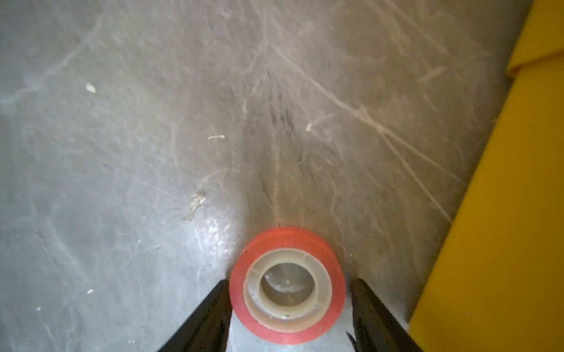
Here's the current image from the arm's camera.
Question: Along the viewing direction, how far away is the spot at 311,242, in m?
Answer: approximately 0.080 metres

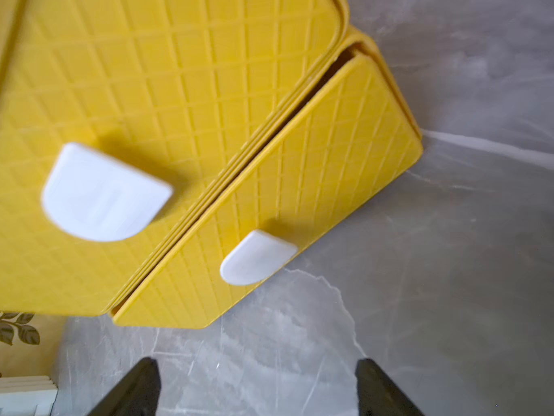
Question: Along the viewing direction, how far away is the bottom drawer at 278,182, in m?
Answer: approximately 0.116 metres

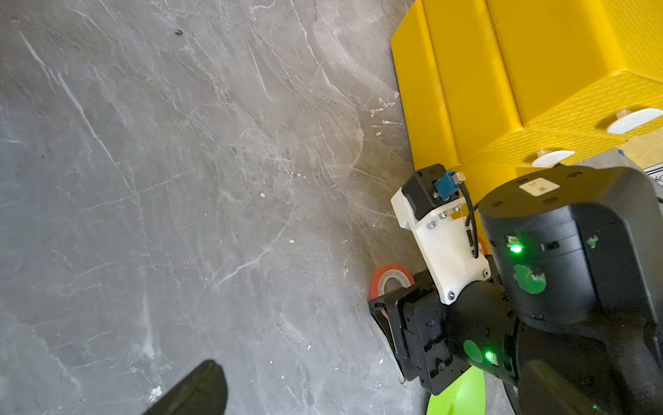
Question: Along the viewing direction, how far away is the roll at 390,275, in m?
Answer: approximately 0.329 metres

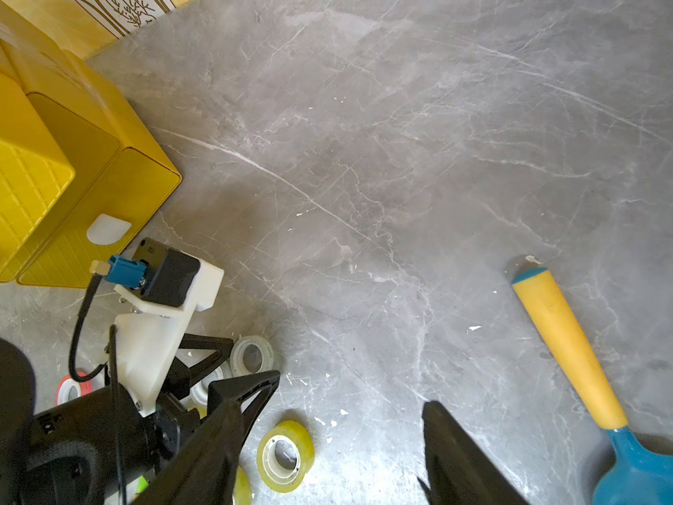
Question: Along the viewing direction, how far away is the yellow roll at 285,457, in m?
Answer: approximately 0.256 metres

